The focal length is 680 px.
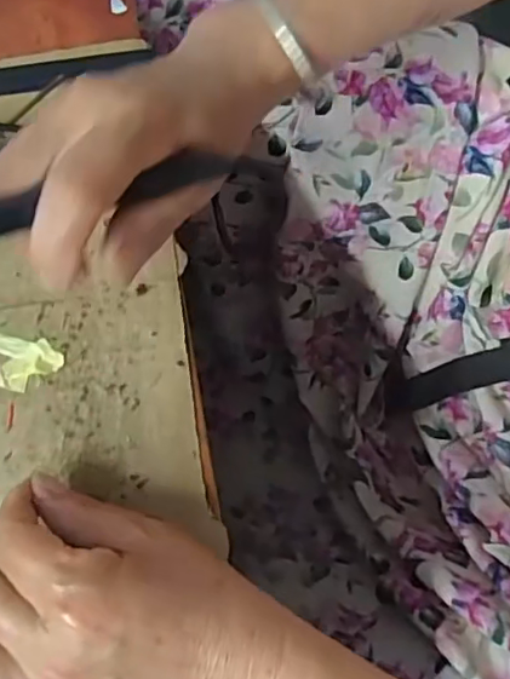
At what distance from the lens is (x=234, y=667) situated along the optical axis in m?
0.26

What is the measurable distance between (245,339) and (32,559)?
0.37m

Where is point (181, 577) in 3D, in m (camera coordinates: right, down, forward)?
(-0.028, 0.088, 0.260)

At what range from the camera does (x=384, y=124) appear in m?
0.41

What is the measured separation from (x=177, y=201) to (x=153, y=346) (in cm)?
10.7

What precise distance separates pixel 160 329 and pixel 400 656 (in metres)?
0.29

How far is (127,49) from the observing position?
342 mm

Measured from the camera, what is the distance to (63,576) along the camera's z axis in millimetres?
245

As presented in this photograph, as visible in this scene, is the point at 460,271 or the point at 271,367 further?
the point at 271,367

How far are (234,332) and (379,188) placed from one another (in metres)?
0.22

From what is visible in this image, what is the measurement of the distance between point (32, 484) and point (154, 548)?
0.06 meters

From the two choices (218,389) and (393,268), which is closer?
(393,268)

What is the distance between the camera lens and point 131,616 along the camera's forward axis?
24.5cm

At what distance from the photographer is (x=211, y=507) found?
322 mm

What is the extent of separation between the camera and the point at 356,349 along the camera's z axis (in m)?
0.57

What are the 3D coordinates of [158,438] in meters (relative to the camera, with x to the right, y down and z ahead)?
(-0.046, 0.046, 0.322)

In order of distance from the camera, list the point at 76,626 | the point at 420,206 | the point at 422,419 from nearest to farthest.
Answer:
the point at 76,626 → the point at 420,206 → the point at 422,419

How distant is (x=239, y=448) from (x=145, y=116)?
471 mm

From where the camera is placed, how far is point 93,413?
0.32m

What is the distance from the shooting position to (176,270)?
332 mm

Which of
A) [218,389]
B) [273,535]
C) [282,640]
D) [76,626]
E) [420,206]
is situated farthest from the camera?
[218,389]

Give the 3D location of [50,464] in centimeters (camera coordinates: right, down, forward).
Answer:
(-9.7, 5.8, 31.9)

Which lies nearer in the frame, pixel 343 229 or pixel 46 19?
pixel 46 19
